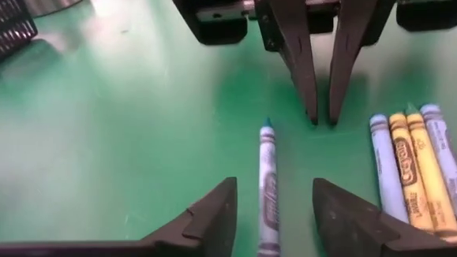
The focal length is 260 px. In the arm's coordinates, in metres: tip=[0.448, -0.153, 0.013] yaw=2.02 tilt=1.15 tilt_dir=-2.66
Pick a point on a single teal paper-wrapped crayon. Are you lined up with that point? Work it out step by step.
Single teal paper-wrapped crayon: pixel (267, 206)
Going straight down, the gripper lands at: (276, 198)
Error right in the image ~ -0.004 m
Error up in the image ~ -0.005 m
Image right, in the arm's axes = (cos(yaw), sin(yaw)) = (cos(2.02), sin(2.02)) = (-0.434, 0.901)
Image up, in the arm's axes = (-sin(yaw), cos(yaw)) = (-0.901, -0.434)
Move = error right * image right + error up * image up = -0.004 * (-0.434, 0.901) + (-0.005) * (-0.901, -0.434) = (0.006, -0.001) m
Goal = tip + move = (0.448, -0.153) + (0.006, -0.001) = (0.454, -0.154) m
Distance to move = sqrt(0.006**2 + (-0.001)**2) = 0.006 m
Lined up (within 0.02 m)? 0.006 < 0.02, so yes
